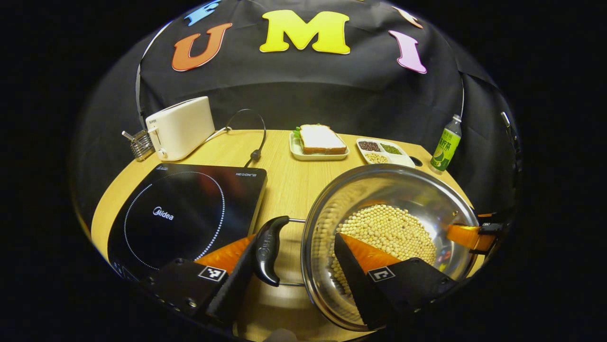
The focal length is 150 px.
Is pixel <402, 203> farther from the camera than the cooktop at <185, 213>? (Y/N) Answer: Y
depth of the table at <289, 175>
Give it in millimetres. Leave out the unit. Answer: 307
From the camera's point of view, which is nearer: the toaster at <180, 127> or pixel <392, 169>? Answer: pixel <392, 169>
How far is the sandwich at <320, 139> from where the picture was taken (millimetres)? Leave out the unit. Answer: 376
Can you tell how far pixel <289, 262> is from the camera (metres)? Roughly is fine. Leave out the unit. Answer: 0.16
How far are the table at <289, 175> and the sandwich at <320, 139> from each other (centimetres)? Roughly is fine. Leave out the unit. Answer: 14
